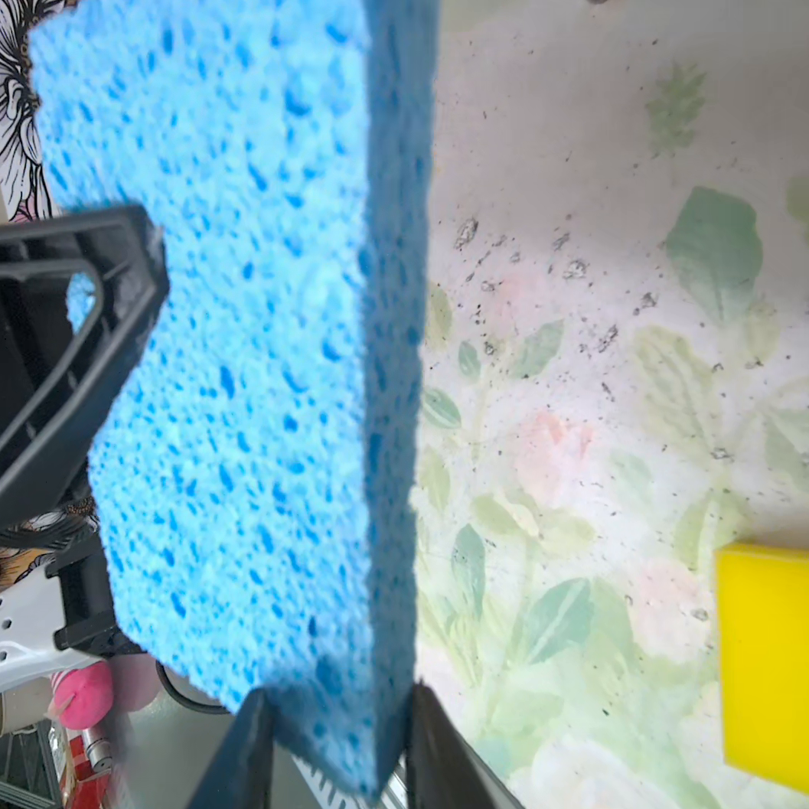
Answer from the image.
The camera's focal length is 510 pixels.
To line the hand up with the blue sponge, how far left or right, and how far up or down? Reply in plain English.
1.4 cm to the left and 9.4 cm up.
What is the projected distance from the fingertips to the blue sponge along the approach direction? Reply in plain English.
1.4 cm ahead.
